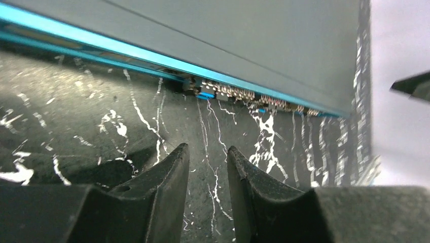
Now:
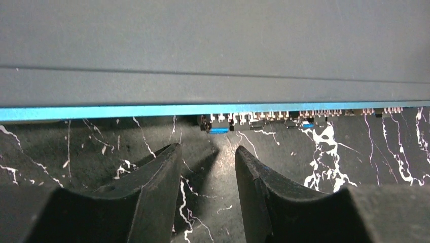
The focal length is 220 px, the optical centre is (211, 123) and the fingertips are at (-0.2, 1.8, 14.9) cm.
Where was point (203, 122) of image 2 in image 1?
[190, 88]
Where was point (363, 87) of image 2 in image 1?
[302, 88]
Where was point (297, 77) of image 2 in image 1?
[266, 67]
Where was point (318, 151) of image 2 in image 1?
[261, 136]
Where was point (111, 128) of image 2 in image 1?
[102, 76]
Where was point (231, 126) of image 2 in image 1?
[215, 94]
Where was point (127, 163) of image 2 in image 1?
[112, 113]
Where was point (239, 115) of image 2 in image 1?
[222, 87]
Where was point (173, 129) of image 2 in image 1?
[157, 90]
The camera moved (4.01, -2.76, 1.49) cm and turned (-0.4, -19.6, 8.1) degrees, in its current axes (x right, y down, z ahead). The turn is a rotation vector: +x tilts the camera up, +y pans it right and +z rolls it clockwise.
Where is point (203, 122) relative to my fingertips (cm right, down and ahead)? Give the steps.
In image 1: (190, 88)
Lens distortion: small
Without the rotation = (190, 88) rotated by (0.4, 19.6, -8.1) degrees = (261, 84)
Disparity in x = 261 - 203 = 58 px
Pixels from centre = 261 - 211 = 50 px
Depth = (focal length * move right - pixels from centre * move ahead) / disparity = (220 * 4.01 - 50 * 1.49) / 58 = (882.2 - 74.5) / 58 = 807.7 / 58 = 13.9 cm
Right of the camera = (x - centre x) * depth / focal length = (203 - 211) * 13.9 / 220 = -0.5 cm
Down from the camera = (y - centre y) * depth / focal length = (122 - 123) * 13.9 / 220 = -0.1 cm
From the fingertips = (right, down, depth) - fingertips = (-0.5, -0.1, 13.9) - (-0.2, 1.8, 14.9) = (-0.3, -1.9, -1.0) cm
Would closing now pinch that exact spot? no
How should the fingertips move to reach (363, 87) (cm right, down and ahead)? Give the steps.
In image 1: (302, 88)
Lens distortion: small
Without the rotation = (302, 88) rotated by (0.4, 19.6, -8.1) degrees = (401, 56)
Disparity in x = 401 - 363 = 38 px
Pixels from centre = 401 - 211 = 190 px
Depth = (focal length * move right - pixels from centre * move ahead) / disparity = (220 * 4.01 - 190 * 1.49) / 38 = (882.2 - 283.1) / 38 = 599.1 / 38 = 15.8 cm
Right of the camera: about 11.1 cm
Down from the camera: about -2.7 cm
From the fingertips = (right, down, depth) - fingertips = (11.1, -2.7, 15.8) - (-0.2, 1.8, 14.9) = (11.3, -4.5, 0.9) cm
Would closing now pinch that exact spot? no
